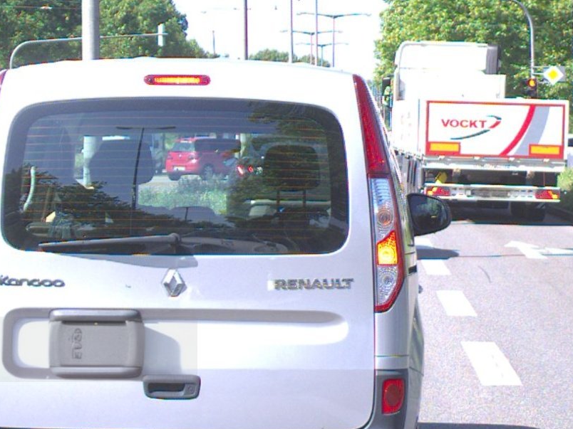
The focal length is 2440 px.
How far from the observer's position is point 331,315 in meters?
8.08

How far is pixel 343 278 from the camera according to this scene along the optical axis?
8.06 metres

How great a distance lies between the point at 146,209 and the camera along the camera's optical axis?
33.1 ft

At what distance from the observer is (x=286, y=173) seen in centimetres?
976

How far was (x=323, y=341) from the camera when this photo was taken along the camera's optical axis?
317 inches

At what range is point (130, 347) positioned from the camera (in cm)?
819

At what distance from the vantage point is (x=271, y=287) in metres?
8.06

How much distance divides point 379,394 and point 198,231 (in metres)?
0.80

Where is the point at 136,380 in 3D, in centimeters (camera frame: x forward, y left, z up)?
(806, 49, -55)

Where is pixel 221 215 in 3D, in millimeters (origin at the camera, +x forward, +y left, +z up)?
(8162, 217, -3)

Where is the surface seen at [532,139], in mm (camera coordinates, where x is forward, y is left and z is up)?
(42413, -4265, 1306)

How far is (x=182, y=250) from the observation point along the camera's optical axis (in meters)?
8.07

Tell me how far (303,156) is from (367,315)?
72.0 inches

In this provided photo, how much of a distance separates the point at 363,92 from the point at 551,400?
6095 millimetres

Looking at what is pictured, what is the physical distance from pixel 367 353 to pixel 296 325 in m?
0.25

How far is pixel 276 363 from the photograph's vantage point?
8344mm

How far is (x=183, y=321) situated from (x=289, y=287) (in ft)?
1.21
